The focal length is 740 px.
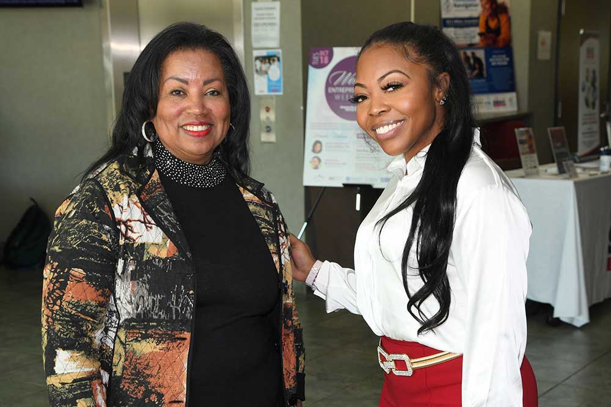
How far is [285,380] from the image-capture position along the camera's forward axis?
204cm

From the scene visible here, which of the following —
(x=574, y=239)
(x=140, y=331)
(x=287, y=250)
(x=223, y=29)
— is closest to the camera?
(x=140, y=331)

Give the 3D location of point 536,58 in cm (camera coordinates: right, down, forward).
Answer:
(285, -179, 915)

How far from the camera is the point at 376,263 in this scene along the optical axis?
180 cm

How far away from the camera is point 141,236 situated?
1.75 m

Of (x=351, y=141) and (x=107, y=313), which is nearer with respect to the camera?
(x=107, y=313)

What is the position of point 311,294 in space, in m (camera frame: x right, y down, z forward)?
(0.05, 0.75, 6.15)

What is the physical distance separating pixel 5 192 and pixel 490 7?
5.82 metres

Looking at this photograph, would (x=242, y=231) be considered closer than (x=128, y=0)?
Yes

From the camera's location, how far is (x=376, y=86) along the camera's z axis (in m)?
1.79

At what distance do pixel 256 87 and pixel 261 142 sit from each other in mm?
464

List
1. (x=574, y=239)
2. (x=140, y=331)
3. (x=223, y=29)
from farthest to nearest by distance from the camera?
(x=223, y=29) > (x=574, y=239) > (x=140, y=331)

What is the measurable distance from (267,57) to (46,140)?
288 centimetres

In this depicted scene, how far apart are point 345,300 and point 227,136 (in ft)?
1.99

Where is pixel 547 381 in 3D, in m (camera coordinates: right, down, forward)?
(1.35, 0.99, 4.14)

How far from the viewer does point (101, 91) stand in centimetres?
741

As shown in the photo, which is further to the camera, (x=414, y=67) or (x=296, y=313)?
(x=296, y=313)

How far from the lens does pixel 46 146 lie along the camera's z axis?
7730mm

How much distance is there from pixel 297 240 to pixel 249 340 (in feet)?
1.81

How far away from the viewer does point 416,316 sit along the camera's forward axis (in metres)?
1.73

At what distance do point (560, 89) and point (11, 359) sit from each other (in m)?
7.58

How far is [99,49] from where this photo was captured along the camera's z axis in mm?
7328

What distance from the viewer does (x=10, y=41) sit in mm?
7645
